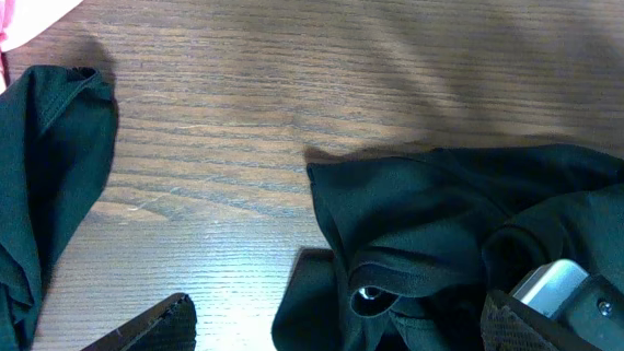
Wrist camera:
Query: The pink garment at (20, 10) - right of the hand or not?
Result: no
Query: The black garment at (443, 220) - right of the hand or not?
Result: yes
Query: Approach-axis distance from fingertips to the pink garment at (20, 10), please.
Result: 0.189m or so.
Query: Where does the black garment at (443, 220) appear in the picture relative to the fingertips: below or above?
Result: The black garment at (443, 220) appears above the fingertips in the picture.
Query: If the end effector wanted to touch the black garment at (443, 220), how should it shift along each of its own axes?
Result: Move the gripper 0.076m right, 0.055m down and 0.134m forward.
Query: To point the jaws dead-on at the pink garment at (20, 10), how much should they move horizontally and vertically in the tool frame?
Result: The sideways and vertical offset from the gripper's axis to the pink garment at (20, 10) is 0.206m left and 0.073m up.
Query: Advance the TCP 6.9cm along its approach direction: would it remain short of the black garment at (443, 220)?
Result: yes
